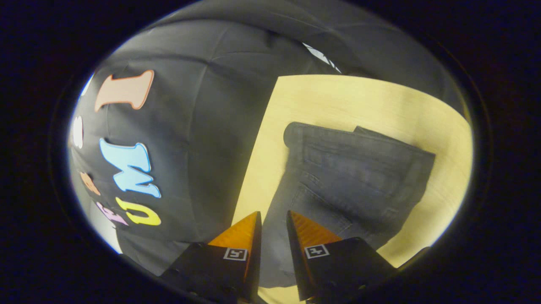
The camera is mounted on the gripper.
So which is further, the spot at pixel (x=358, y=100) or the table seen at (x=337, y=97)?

table seen at (x=337, y=97)

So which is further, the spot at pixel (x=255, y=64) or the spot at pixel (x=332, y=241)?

spot at pixel (x=255, y=64)

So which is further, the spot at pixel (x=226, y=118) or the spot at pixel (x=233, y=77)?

spot at pixel (x=226, y=118)

